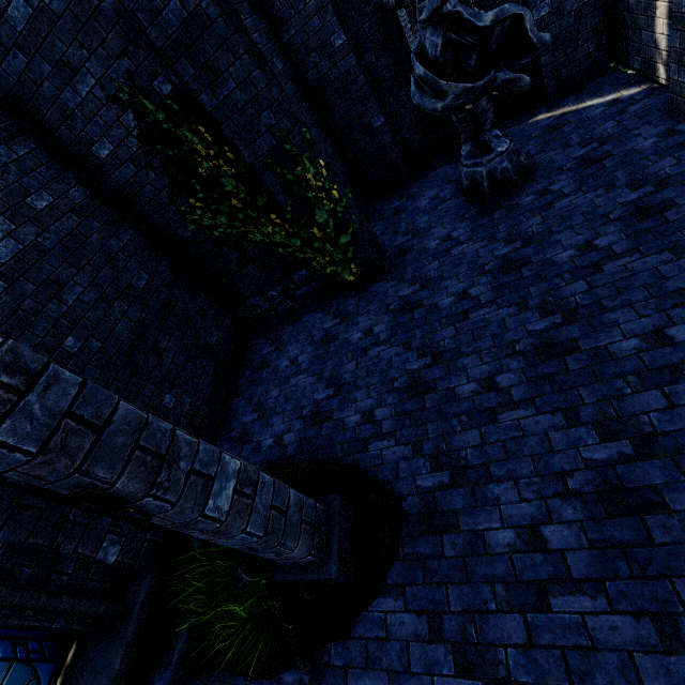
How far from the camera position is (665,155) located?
4.32 meters

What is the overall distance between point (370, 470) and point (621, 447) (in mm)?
2324

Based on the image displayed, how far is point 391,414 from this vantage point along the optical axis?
166 inches

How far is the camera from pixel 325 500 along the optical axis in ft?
11.2

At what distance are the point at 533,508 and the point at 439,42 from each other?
5533 millimetres

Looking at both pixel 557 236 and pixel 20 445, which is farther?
pixel 557 236

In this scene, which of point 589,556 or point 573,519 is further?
point 573,519

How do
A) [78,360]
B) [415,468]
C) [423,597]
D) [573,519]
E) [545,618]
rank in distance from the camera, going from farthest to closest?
[78,360]
[415,468]
[423,597]
[573,519]
[545,618]

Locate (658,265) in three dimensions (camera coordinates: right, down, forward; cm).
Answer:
(325, -79, 352)

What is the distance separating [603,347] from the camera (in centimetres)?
333

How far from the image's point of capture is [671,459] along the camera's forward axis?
8.45 ft

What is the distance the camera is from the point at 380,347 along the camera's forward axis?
16.6 feet

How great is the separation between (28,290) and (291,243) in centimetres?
348

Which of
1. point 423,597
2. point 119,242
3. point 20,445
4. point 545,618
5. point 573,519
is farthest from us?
point 119,242

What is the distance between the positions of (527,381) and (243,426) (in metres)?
4.28

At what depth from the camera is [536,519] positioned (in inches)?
110

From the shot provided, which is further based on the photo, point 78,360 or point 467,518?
point 78,360

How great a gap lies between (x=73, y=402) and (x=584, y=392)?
154 inches

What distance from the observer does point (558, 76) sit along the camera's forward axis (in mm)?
6316

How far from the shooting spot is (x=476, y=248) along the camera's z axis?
5.20m

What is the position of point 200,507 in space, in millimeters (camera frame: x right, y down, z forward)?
(-918, 1070, 2217)

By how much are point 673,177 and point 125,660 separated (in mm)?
8116

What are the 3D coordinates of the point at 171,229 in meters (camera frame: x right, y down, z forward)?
(-3.00, -1.99, 6.03)
